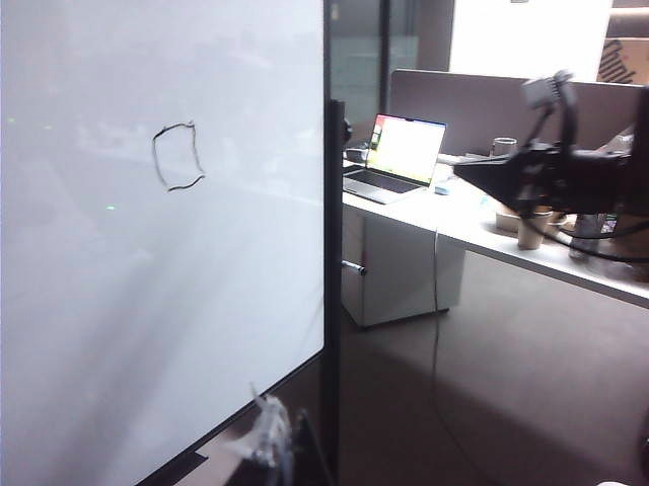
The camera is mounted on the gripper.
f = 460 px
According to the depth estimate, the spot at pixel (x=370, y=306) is 2.04 m from the camera.
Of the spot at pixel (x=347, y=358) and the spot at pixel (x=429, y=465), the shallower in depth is the spot at pixel (x=429, y=465).
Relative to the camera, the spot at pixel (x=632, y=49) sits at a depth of 2.10 m.
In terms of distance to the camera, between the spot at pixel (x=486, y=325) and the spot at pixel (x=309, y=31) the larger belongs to the spot at pixel (x=486, y=325).
